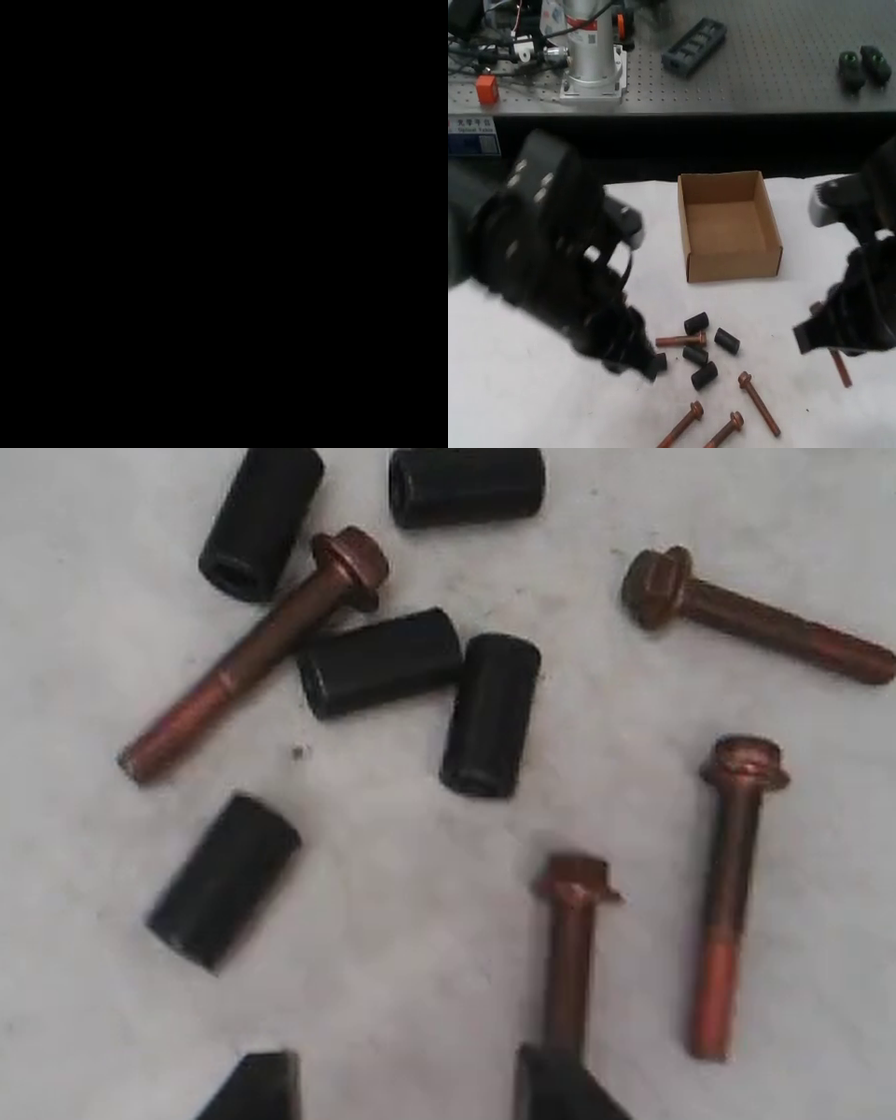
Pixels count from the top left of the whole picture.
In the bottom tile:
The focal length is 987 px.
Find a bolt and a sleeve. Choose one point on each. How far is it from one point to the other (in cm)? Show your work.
Bolt: at (574, 950), depth ≈ 21.5 cm
Sleeve: at (225, 880), depth ≈ 19.6 cm
Difference across the image ≈ 7.4 cm
Depth difference = 21.5 - 19.6 = 1.9 cm
Straight-line distance = √(difference across the image² + depth difference²) = √(7.4² + 1.9²) = 7.6 cm
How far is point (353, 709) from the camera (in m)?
0.22
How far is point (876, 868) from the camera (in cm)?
24.4
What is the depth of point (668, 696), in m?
0.24
